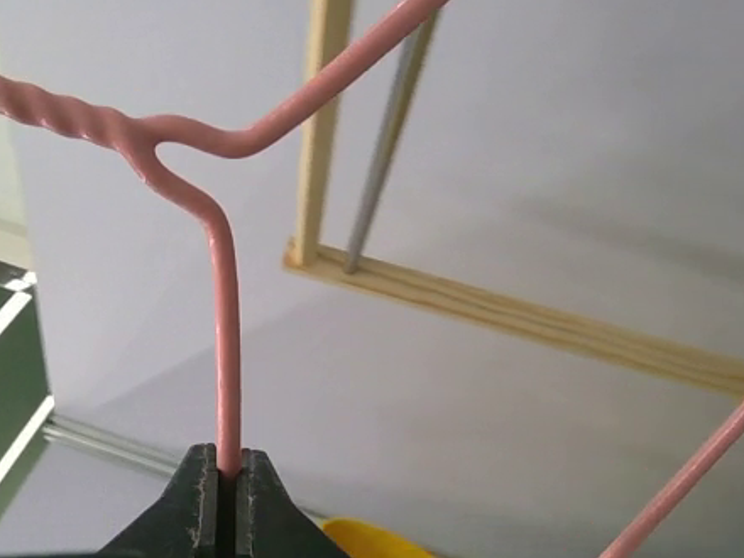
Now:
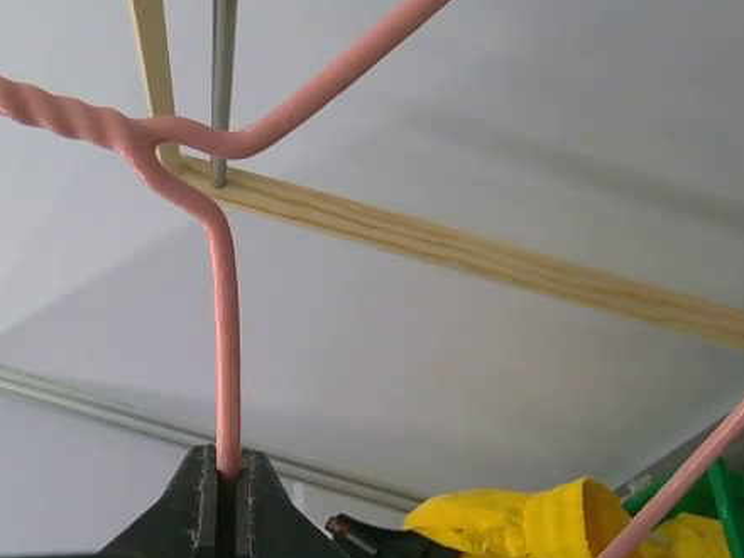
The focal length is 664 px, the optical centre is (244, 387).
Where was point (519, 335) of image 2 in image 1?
[630, 418]
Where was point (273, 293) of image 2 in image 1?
[377, 370]
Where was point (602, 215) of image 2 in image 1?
[720, 301]
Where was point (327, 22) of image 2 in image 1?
[447, 125]
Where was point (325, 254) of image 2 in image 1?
[432, 334]
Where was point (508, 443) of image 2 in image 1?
[614, 529]
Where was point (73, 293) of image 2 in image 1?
[183, 365]
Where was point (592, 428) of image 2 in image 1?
[708, 517]
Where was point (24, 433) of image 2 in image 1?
[125, 497]
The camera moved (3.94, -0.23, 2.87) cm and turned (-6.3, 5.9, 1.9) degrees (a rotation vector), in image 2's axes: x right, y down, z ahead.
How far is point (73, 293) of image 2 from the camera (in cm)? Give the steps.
In image 1: (183, 365)
Lens distortion: small
Corrected for the turn = (183, 365) rotated by (6.3, -5.9, -1.9) degrees = (110, 294)
Disparity in x = 110 - 73 = 37 px
Pixels from centre = 110 - 244 = -134 px
Depth = (focal length × move right - pixels from centre × move ahead) / disparity = (664 × 3.94 - (-134) × 2.87) / 37 = (2616.16 - (-384.58)) / 37 = 3000.74 / 37 = 81.1 cm
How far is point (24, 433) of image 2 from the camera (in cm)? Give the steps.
In image 1: (125, 497)
Lens distortion: small
Corrected for the turn = (125, 497) rotated by (6.3, -5.9, -1.9) degrees = (57, 430)
Disparity in x = 57 - 24 = 33 px
Pixels from centre = 57 - 244 = -187 px
Depth = (focal length × move right - pixels from centre × move ahead) / disparity = (664 × 3.94 - (-187) × 2.87) / 33 = (2616.16 - (-536.69)) / 33 = 3152.85 / 33 = 95.5 cm
